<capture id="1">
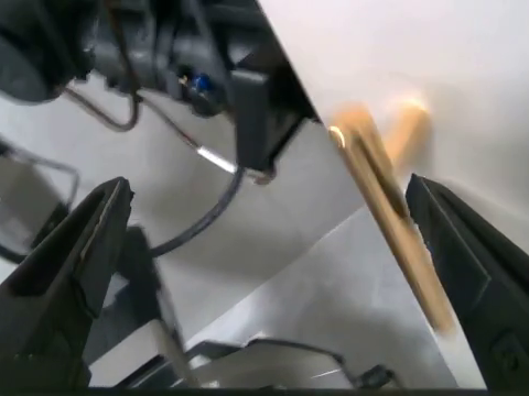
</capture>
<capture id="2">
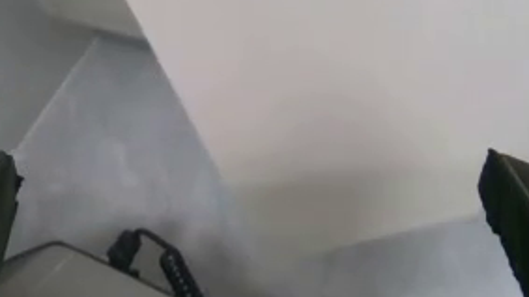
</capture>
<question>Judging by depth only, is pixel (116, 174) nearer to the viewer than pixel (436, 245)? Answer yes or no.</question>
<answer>No</answer>
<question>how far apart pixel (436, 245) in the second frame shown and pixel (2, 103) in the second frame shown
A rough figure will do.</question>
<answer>Roughly 68 centimetres</answer>
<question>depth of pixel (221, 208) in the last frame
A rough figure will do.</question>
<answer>Roughly 81 centimetres</answer>
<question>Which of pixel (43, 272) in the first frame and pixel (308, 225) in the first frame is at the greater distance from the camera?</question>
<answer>Pixel (308, 225) in the first frame</answer>
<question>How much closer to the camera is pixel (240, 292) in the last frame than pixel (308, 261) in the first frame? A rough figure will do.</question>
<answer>17 centimetres</answer>
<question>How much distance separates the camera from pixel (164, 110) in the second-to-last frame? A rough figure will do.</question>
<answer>Roughly 64 centimetres</answer>
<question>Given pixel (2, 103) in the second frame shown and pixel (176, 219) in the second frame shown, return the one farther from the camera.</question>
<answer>Pixel (2, 103) in the second frame shown</answer>
